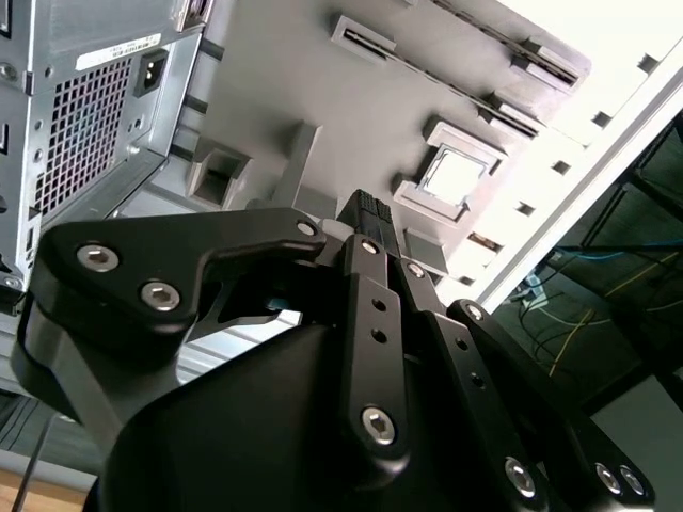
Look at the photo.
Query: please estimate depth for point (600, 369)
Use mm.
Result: Its depth is about 1581 mm.
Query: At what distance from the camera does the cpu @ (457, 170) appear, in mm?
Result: I'd say 298 mm.
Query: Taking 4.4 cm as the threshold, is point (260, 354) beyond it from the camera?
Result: yes
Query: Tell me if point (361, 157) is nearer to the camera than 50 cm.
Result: yes
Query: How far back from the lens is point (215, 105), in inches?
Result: That's 11.5 in.
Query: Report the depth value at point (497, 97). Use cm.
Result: It's about 27.6 cm away.
